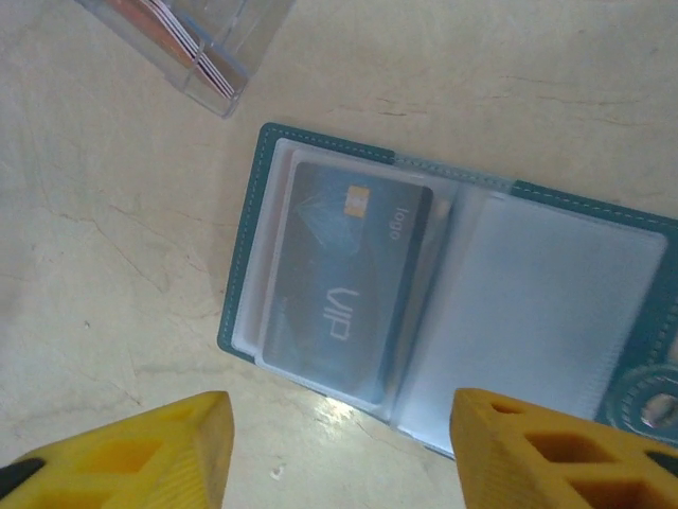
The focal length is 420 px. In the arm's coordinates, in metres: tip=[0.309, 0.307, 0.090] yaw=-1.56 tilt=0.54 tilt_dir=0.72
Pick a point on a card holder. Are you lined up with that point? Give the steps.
Card holder: at (530, 297)
Where the gripper would land: (405, 341)
Offset right in the image: about 0.041 m
Offset up in the image: about 0.019 m
Image right, in the arm's axes = (cos(yaw), sin(yaw)) = (cos(-1.56), sin(-1.56)) = (0.011, -1.000)
Image up, in the arm's axes = (-sin(yaw), cos(yaw)) = (1.000, 0.011)
Move = offset right * image right + offset up * image up = 0.041 * (0.011, -1.000) + 0.019 * (1.000, 0.011) = (0.019, -0.041) m
Goal = tip + move = (0.309, 0.307) + (0.019, -0.041) = (0.328, 0.266) m
Length of the move = sqrt(0.019^2 + (-0.041)^2) = 0.045 m
Lined up (within 0.02 m)? 0.045 >= 0.02, so no
